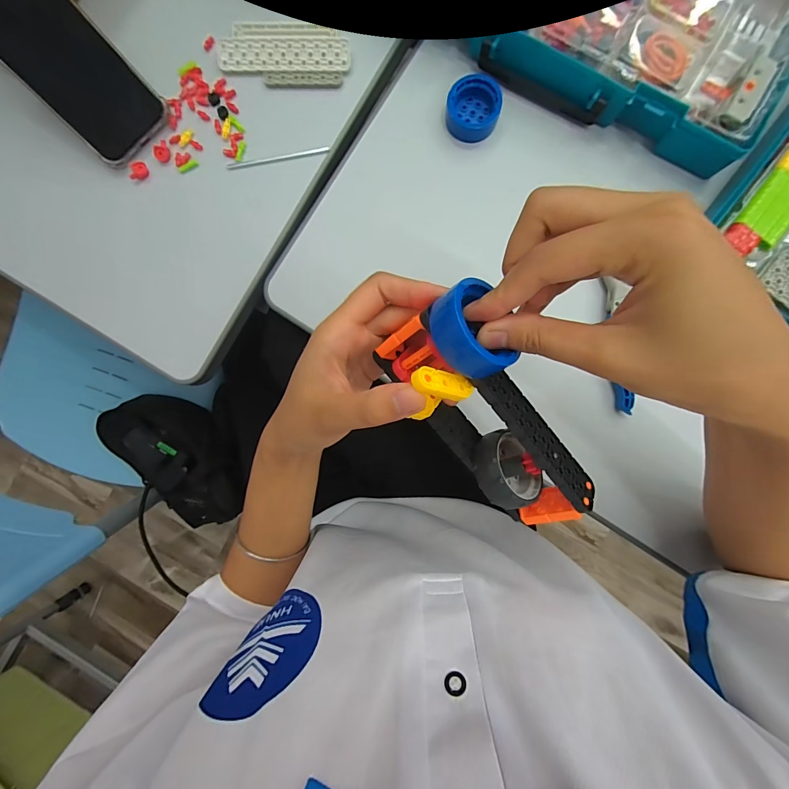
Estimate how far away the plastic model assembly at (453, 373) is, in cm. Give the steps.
Endpoints: (429, 306), (577, 518)
True size ~ 15.4 cm
Apparent size = sqrt((577 - 429)**2 + (518 - 306)**2) = 259 px
Focal length ~ 360 px
Distance from the camera = focal length * true size / apparent size = 360 * 15.4 / 259 = 21.4 cm
